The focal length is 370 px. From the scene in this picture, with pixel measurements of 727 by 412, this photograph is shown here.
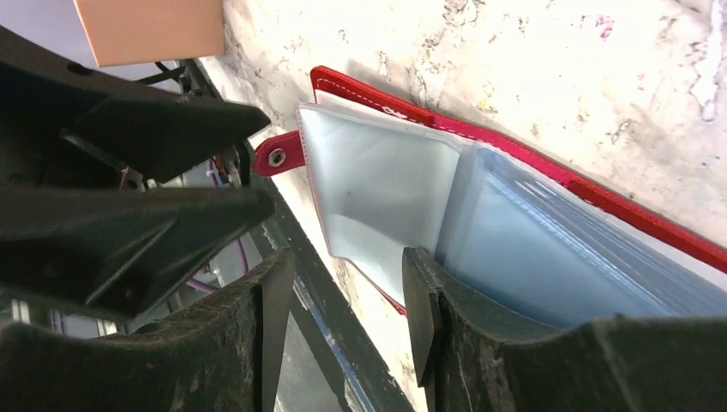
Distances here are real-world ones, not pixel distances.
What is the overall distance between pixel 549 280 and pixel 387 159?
2.59 inches

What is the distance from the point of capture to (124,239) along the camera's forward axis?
0.447ft

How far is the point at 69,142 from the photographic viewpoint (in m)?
0.169

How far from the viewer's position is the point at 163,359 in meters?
0.052

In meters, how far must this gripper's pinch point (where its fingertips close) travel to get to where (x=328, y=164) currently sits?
0.037

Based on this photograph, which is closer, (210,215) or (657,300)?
(657,300)

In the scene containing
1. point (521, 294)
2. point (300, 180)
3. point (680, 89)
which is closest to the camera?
point (680, 89)

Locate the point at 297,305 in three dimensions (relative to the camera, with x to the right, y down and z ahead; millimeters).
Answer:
(-62, 87, 335)

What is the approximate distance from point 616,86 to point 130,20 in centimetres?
28.9

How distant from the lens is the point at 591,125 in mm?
83

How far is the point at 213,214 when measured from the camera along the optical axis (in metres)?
0.140

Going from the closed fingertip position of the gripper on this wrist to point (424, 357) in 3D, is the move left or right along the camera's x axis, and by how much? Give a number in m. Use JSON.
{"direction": "right", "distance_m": 0.024}

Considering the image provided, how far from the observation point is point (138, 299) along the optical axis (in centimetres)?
15.6

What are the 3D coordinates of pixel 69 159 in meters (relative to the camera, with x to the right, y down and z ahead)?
(-0.136, -0.023, 0.168)

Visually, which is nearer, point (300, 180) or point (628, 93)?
point (628, 93)

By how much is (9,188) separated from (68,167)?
0.054 m

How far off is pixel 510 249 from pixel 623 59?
0.048m

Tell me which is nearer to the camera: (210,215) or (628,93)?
(628,93)

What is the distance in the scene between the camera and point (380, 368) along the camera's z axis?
228 millimetres

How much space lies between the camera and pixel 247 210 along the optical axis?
0.144 m

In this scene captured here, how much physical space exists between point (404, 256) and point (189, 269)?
8.9 cm

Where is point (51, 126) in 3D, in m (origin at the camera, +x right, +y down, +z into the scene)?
(-0.137, -0.036, 0.160)

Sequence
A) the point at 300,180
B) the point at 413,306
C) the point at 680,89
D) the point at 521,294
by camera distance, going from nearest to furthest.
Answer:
1. the point at 680,89
2. the point at 521,294
3. the point at 413,306
4. the point at 300,180

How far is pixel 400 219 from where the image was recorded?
0.140m

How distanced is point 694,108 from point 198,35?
0.302 m

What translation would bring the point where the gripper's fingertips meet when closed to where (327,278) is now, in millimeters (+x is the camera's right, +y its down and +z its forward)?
(-21, 30, 110)

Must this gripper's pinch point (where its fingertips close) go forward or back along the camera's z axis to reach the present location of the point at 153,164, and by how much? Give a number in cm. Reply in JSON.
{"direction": "forward", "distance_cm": 3.6}
